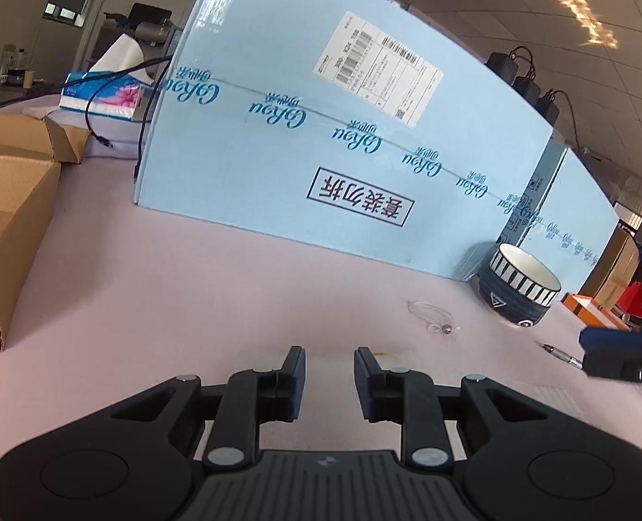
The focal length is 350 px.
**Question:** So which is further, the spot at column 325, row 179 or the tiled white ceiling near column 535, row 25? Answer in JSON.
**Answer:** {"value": "tiled white ceiling near column 535, row 25"}

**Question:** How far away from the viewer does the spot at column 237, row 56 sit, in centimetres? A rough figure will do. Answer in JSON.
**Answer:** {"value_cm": 27}

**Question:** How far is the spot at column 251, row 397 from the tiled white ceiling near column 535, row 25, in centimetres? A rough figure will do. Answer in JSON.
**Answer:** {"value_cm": 394}

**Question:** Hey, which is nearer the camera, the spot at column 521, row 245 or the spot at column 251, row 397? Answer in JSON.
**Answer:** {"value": "spot at column 251, row 397"}

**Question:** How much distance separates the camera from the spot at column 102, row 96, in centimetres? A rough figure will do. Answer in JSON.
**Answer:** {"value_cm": 40}

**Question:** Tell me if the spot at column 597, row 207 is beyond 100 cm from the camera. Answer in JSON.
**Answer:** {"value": false}

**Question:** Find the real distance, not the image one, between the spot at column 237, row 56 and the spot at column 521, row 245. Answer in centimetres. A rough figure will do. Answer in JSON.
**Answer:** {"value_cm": 50}

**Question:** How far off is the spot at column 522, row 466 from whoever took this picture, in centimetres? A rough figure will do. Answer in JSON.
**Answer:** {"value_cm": 5}

